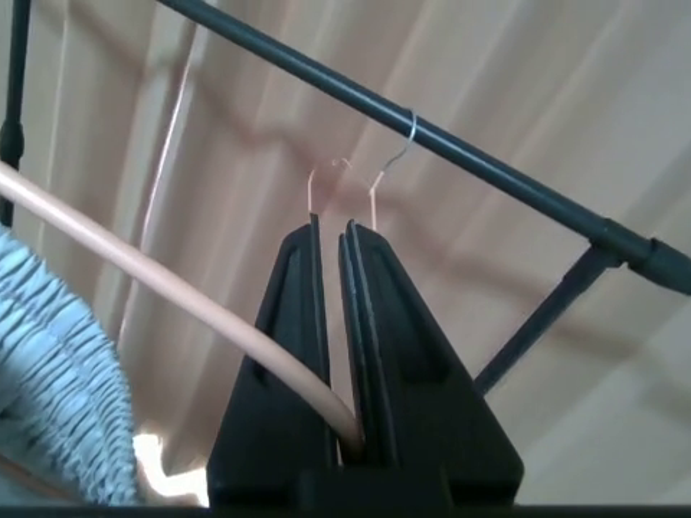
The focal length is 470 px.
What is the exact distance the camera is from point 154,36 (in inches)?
24.01

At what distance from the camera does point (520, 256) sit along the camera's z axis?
2.080 feet

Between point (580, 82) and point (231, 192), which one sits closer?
point (580, 82)

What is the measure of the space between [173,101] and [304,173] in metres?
0.219

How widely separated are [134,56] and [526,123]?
1.696 ft

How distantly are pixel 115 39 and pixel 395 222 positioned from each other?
1.515 ft

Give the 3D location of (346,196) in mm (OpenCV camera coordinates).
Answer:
(0, -88, 662)

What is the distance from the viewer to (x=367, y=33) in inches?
21.90

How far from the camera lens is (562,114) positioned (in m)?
0.538

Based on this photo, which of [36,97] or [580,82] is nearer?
[580,82]

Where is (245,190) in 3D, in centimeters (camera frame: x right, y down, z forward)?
(-15.2, -10.4, 70.0)

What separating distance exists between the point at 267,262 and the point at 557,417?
1.695 ft

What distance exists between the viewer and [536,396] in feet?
2.434

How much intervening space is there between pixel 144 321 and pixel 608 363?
79.1 cm

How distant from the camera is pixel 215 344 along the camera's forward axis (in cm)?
87.3

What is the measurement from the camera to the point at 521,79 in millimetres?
536

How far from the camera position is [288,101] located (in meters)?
0.616

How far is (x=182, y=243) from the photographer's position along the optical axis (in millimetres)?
773

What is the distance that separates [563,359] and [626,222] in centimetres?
22.6

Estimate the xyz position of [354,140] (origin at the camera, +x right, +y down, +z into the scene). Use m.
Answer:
(0.012, -0.156, 0.619)
